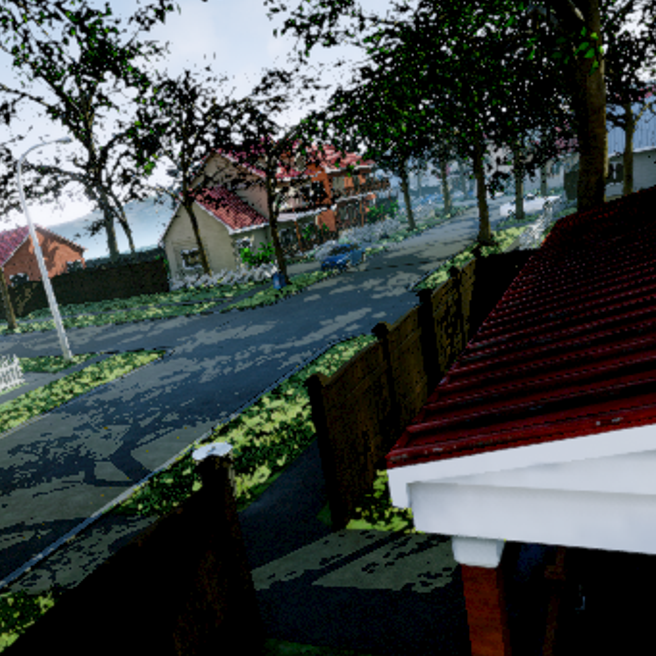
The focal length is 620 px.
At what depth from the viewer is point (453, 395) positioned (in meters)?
2.83

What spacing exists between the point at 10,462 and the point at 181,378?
623 centimetres

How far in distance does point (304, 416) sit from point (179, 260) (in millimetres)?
35180

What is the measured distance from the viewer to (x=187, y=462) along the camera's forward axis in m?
12.1

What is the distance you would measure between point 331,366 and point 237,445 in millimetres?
5157

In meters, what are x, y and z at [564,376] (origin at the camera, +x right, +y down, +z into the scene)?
(0.90, 0.20, 2.48)

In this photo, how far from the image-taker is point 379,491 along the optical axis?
31.2 feet

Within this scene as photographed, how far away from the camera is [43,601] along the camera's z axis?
7.91 m

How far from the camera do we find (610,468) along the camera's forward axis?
6.55 ft

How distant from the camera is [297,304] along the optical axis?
2914 cm

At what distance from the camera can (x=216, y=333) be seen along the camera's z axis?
25.6m

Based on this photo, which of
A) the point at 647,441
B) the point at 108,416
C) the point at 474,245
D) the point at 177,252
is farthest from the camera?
the point at 177,252

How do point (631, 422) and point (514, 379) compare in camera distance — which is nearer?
point (631, 422)

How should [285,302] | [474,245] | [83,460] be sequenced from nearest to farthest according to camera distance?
1. [83,460]
2. [285,302]
3. [474,245]

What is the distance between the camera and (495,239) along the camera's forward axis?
3973 cm

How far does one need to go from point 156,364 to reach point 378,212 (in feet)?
150

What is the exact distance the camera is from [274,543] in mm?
8498

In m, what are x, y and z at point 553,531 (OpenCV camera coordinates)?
(0.76, 0.70, 2.14)

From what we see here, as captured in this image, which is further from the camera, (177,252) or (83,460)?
(177,252)

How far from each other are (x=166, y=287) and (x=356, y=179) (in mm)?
38322

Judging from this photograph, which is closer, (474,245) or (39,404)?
(39,404)

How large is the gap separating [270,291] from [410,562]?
28.0 meters

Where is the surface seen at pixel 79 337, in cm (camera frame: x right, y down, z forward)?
(-1310, 55, 3121)
